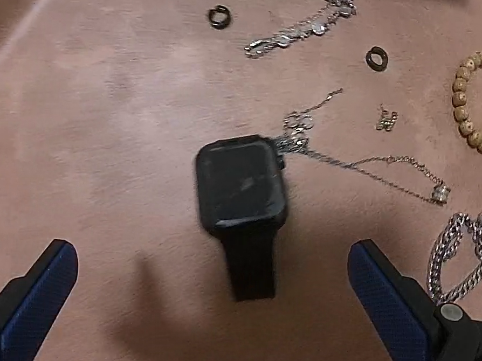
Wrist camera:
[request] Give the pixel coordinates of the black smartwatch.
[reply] (242, 190)
